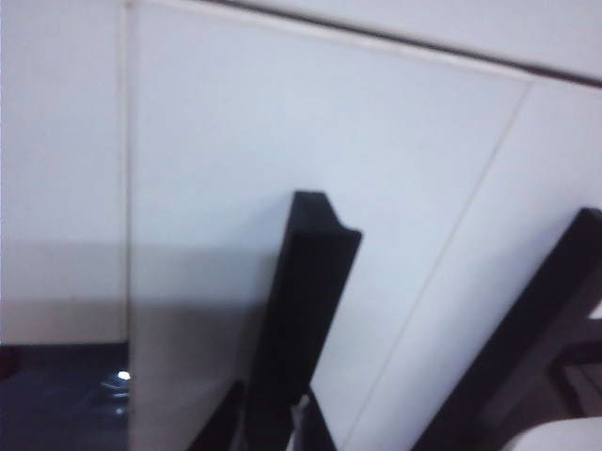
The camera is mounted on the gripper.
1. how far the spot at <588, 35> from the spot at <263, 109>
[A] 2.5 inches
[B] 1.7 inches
A
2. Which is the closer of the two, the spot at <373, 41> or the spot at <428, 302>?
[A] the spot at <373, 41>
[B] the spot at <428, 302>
A
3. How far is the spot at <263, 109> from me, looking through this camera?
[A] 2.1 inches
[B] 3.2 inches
B
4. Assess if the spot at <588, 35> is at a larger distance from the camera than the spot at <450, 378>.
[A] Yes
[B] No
B
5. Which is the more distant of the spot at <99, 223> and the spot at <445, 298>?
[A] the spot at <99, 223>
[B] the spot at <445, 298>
B
